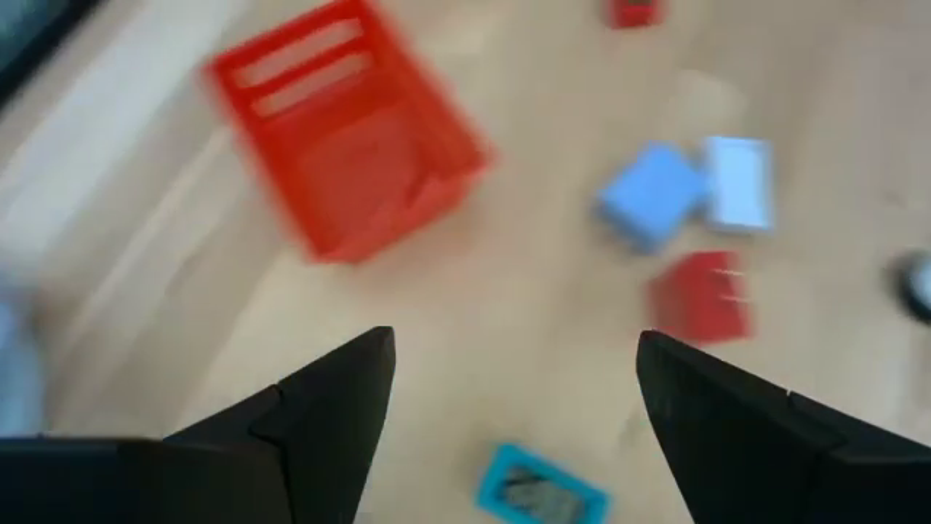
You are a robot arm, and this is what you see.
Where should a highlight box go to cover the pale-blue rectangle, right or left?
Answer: Right.
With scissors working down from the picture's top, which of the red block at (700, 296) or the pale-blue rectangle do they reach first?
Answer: The pale-blue rectangle.
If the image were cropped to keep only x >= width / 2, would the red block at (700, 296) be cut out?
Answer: No.
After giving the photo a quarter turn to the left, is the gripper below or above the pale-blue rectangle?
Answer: Below.
